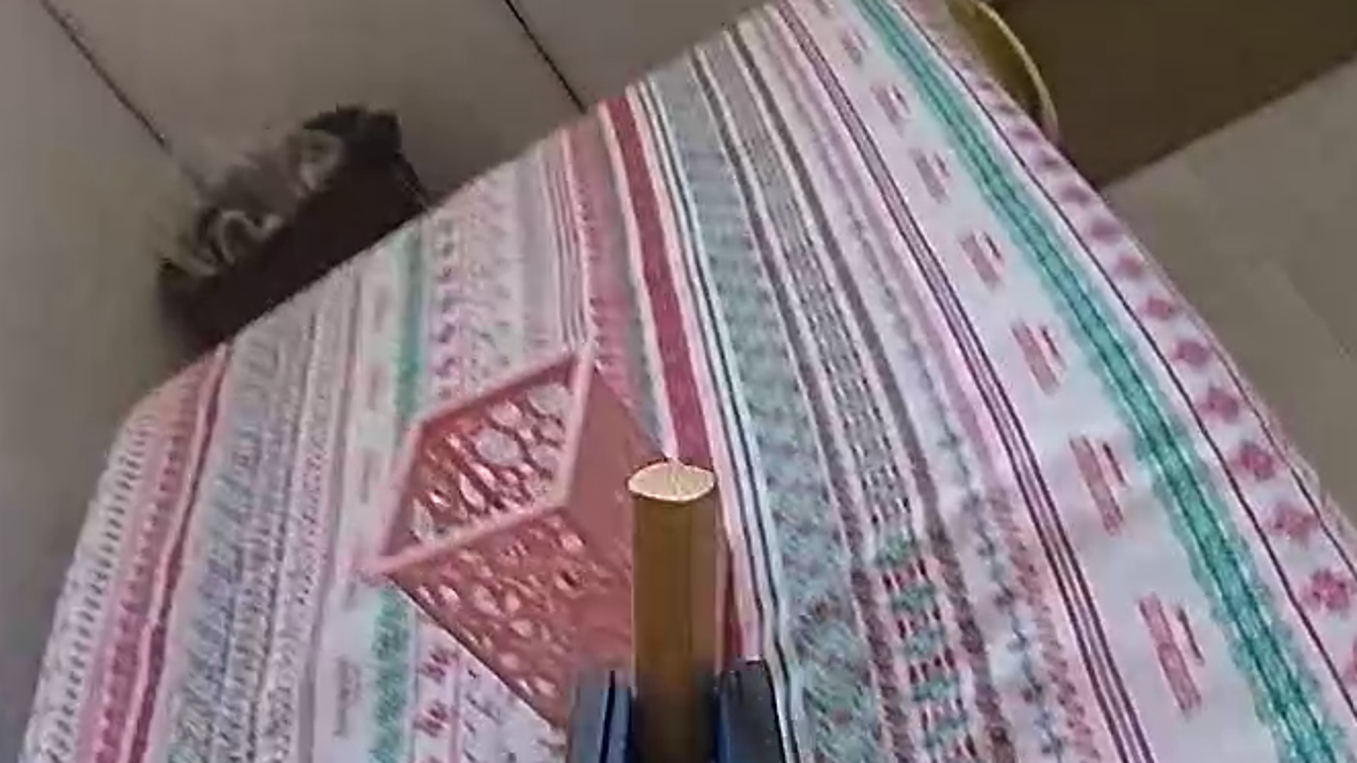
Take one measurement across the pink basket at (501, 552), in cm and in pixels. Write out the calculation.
Physical size ≈ 9.0 cm
Edge pixels: (445, 632), (633, 415)
Size in pixels = √((633 - 445)² + (632 - 415)²) = 287 px
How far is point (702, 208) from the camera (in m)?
0.622
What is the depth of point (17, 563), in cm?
81.3
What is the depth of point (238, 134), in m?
1.244
